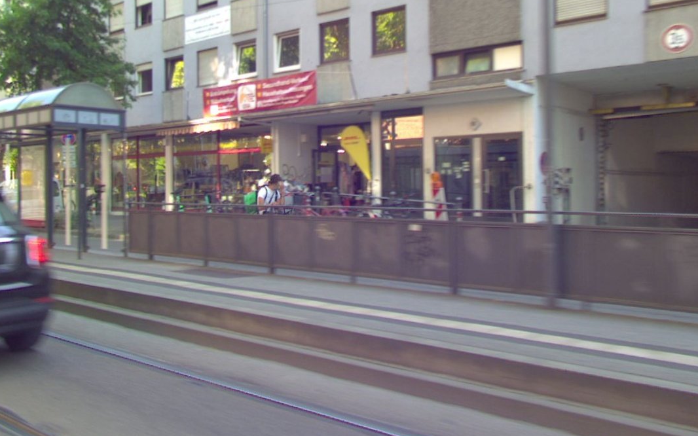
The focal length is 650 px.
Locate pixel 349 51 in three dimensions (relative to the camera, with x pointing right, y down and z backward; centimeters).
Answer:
(0, -485, -1939)

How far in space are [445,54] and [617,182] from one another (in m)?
7.91

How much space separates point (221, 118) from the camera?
69.0 ft

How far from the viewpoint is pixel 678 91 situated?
1842 centimetres

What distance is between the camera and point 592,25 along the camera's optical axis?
602 inches

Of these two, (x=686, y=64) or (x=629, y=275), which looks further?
(x=686, y=64)

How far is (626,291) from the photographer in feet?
21.3

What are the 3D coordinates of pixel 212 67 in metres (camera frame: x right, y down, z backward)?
(-5.01, -5.34, -23.31)

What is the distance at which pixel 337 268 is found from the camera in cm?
842

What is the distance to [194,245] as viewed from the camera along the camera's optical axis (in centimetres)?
1013

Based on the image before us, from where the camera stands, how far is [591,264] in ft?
21.8

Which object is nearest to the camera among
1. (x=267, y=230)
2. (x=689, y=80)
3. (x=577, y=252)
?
(x=577, y=252)

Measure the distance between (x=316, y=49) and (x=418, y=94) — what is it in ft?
13.2

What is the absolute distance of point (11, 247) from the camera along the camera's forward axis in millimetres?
4436

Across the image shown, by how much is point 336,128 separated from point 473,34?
681 centimetres

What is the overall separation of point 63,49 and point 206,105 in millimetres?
4951

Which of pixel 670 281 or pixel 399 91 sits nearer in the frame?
pixel 670 281

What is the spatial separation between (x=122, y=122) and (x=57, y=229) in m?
6.60

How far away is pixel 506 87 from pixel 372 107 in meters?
3.87

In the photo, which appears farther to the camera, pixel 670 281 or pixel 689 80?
pixel 689 80

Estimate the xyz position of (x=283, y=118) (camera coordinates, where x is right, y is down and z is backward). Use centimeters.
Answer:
(-198, -293, -1943)

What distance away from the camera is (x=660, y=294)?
623cm

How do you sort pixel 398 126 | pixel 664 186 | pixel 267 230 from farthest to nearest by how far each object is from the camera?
pixel 664 186 > pixel 398 126 > pixel 267 230
